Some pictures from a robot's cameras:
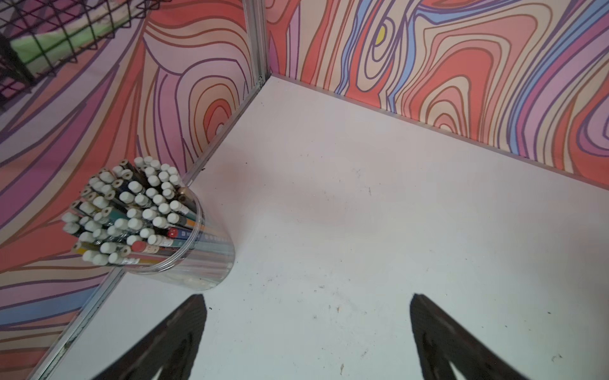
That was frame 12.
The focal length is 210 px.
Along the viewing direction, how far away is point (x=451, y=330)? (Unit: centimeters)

About 7.2 centimetres.

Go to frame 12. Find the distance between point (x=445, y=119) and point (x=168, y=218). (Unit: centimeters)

About 57.5 centimetres.

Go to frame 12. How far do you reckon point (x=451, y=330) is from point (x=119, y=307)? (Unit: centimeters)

About 39.2 centimetres.

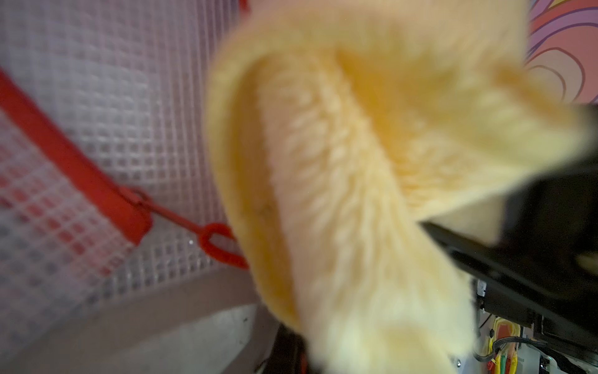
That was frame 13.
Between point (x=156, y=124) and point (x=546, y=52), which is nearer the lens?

Point (x=156, y=124).

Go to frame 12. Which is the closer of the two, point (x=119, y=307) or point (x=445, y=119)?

Point (x=119, y=307).

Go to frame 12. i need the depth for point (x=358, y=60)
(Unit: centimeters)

About 48.0 centimetres.

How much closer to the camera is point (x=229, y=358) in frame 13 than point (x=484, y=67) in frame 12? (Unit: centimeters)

33.0 centimetres.

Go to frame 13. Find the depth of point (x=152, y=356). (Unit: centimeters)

About 6.2 centimetres.

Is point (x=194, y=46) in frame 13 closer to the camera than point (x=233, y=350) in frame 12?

Yep.

